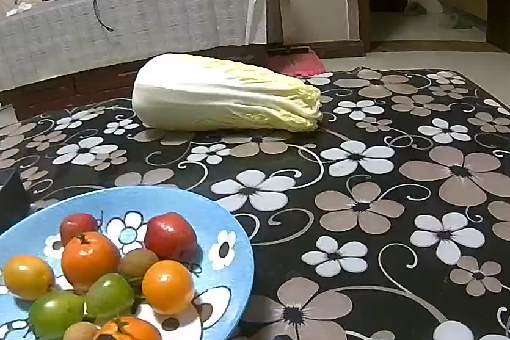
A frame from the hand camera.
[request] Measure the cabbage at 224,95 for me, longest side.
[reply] 19.9 cm
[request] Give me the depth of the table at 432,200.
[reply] 33.4 cm
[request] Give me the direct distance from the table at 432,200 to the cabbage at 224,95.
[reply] 23.0 cm
